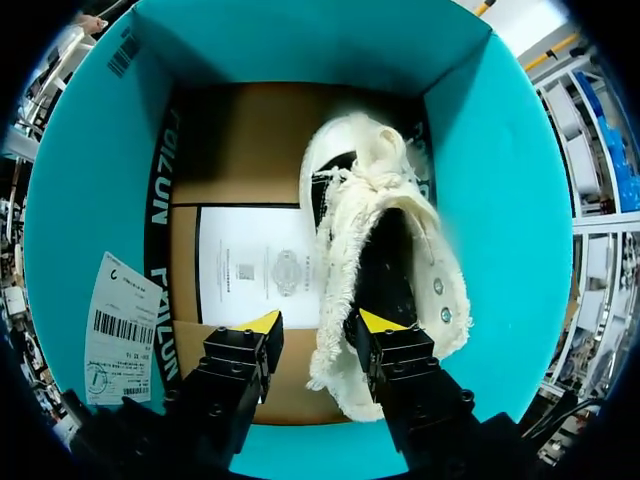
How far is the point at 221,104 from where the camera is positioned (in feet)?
0.574

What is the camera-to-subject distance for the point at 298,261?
0.183 metres

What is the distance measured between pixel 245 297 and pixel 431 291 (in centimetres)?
15.0

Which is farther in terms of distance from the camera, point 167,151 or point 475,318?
point 167,151

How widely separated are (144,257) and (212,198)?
0.273 feet

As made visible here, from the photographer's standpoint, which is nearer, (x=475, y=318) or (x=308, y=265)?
(x=475, y=318)

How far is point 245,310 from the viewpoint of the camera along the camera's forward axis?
0.176 metres

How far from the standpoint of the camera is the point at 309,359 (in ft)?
0.587

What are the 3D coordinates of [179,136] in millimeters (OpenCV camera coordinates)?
(-148, -106, 166)

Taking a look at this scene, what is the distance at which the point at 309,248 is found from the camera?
184 mm

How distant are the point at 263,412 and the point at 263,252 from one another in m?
0.182

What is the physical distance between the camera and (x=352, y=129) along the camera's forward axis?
0.134m

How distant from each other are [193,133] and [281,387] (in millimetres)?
277

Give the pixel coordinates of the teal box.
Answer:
(89,170)

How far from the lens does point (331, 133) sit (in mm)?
145

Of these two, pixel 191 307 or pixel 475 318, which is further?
pixel 191 307

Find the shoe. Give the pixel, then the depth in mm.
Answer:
(384,176), 111 mm

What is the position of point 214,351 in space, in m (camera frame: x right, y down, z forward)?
(-0.046, 0.049, 0.073)

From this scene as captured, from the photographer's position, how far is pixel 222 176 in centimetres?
17.7
